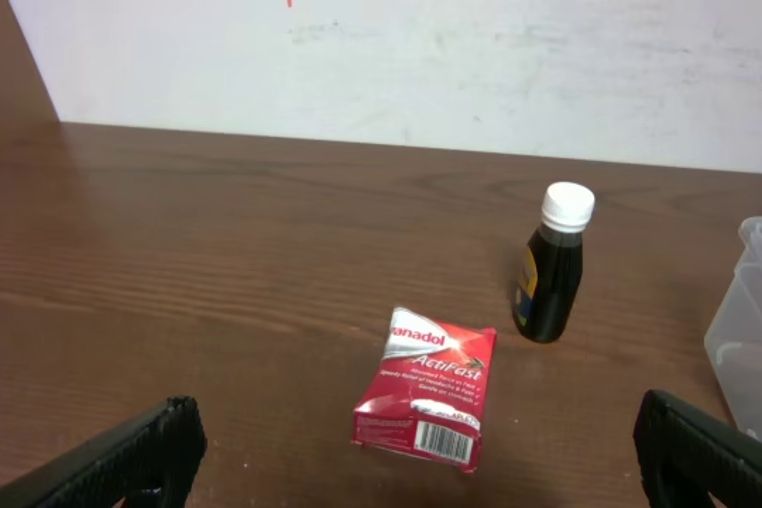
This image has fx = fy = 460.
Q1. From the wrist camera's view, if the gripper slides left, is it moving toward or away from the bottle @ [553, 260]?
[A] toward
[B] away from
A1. B

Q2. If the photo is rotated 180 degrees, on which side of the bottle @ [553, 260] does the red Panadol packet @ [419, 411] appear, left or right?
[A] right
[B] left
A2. A

